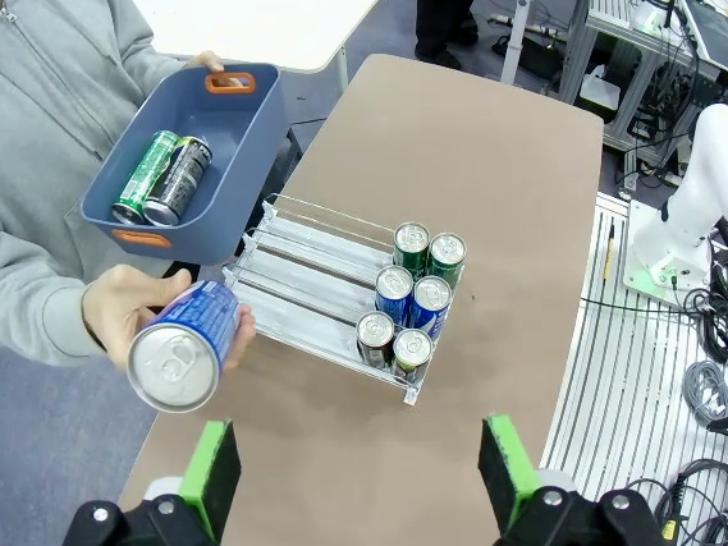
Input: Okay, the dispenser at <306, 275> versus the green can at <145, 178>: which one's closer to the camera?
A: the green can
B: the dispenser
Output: A: the green can
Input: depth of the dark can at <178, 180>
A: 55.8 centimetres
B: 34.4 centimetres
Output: A: 55.8 centimetres
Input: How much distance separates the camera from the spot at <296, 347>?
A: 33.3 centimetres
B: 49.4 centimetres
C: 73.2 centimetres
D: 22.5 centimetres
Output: C: 73.2 centimetres
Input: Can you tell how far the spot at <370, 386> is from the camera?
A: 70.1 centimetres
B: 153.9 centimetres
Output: A: 70.1 centimetres
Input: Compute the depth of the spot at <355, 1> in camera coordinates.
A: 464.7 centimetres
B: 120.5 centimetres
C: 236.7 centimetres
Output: B: 120.5 centimetres
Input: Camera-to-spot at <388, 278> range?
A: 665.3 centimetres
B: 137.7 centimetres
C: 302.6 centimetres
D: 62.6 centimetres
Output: D: 62.6 centimetres
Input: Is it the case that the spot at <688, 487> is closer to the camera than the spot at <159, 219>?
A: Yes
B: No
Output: B: No
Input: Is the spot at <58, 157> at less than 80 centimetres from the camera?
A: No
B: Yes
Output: B: Yes
